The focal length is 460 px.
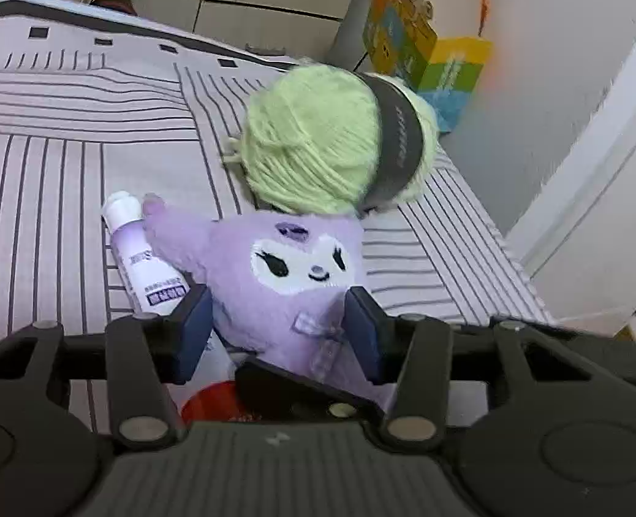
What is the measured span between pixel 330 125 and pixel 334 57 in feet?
3.134

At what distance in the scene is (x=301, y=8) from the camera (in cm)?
91.1

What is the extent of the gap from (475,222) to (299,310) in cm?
20.0

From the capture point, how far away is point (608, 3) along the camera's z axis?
43.7cm

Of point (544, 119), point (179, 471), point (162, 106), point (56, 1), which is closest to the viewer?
point (179, 471)

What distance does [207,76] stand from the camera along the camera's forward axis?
0.319 m

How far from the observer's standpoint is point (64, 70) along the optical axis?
250 millimetres

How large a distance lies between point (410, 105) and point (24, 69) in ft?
0.810

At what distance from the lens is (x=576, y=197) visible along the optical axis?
2.022ft

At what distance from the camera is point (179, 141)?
243mm

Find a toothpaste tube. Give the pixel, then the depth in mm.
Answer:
(147,265), 171 mm

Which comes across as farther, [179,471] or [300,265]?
[300,265]

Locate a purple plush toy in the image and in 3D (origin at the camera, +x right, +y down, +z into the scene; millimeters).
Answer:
(288,278), at (-11, 7, 169)

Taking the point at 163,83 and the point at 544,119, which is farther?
the point at 544,119

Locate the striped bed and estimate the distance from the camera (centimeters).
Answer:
[13,179], 18.2 centimeters

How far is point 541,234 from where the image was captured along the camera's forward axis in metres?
0.666

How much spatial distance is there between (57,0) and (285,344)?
14.52 inches

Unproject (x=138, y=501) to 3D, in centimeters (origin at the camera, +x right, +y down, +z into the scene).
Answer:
(-2.1, 3.2, 4.9)

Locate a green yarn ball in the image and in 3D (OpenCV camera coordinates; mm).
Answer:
[331, 143], at (6, -49, 193)

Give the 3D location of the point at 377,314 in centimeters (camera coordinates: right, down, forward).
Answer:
(1.7, 1.6, 12.8)

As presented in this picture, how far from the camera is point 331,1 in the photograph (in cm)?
92.3
